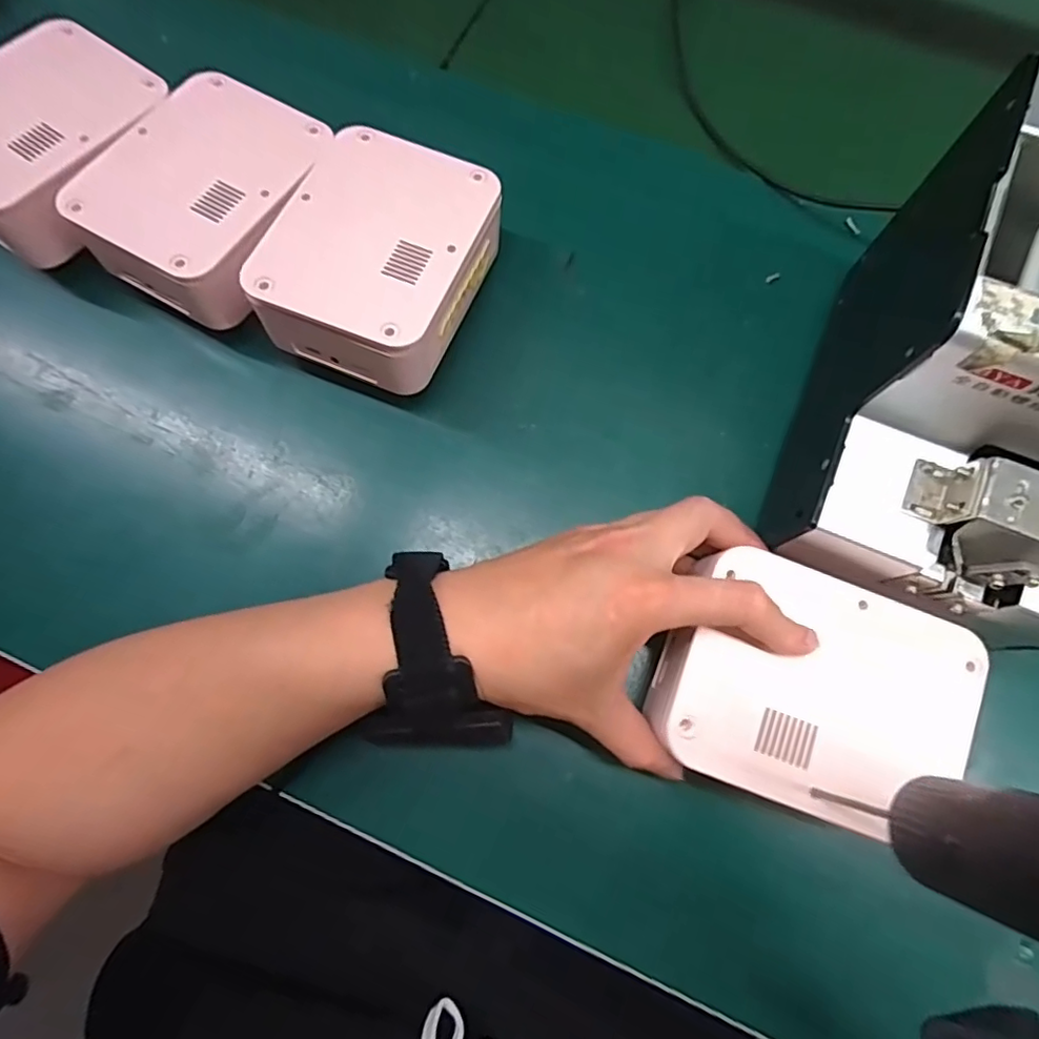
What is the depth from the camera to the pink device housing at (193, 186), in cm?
34.7
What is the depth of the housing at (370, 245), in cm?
33.4
